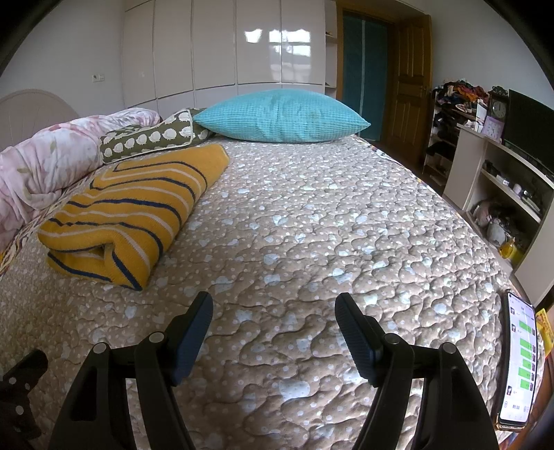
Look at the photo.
Operator: Tell me the distance from the viewpoint to the point at (x=360, y=344).
Robot: 7.5 cm
Operator: Of the two, the point at (x=434, y=297) and the point at (x=133, y=174), which one is farther back?
Robot: The point at (x=133, y=174)
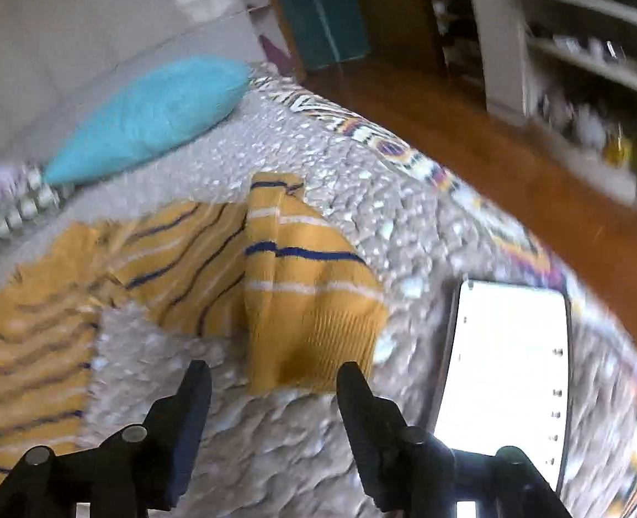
Operator: Tell me the distance from the viewpoint to the point at (x=300, y=28).
Robot: 254.2 cm
Operator: Of the two, the point at (x=147, y=352) and the point at (x=301, y=424), which one is farther back?
Robot: The point at (x=147, y=352)
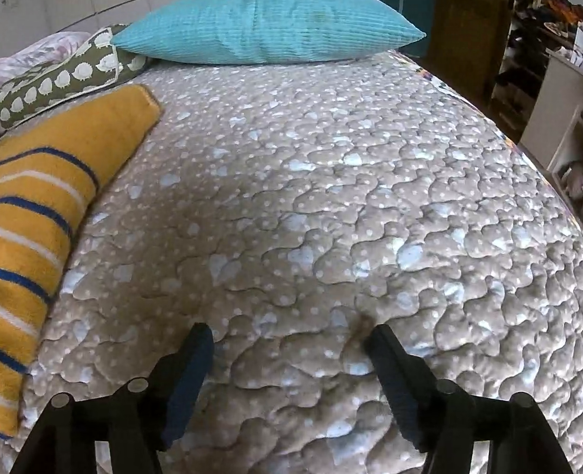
Operator: Tell me the distance from the viewpoint to the point at (x=477, y=292).
Robot: 12.5 cm
Operator: Of the two, the point at (x=357, y=95) and the point at (x=439, y=323), which one is farther back?
Robot: The point at (x=357, y=95)
